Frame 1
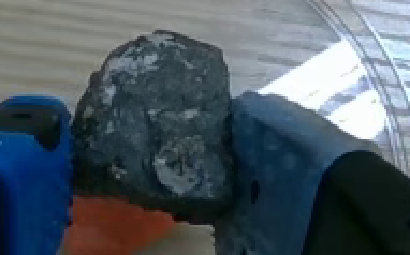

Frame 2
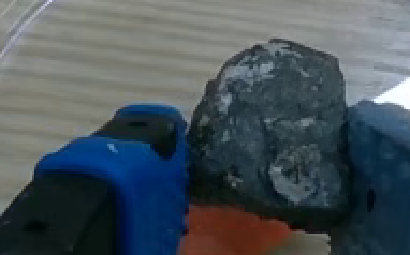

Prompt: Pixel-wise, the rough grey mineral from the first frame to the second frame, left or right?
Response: Right

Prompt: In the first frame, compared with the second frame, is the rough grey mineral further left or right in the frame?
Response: Left

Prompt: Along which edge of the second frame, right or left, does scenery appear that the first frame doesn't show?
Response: Left

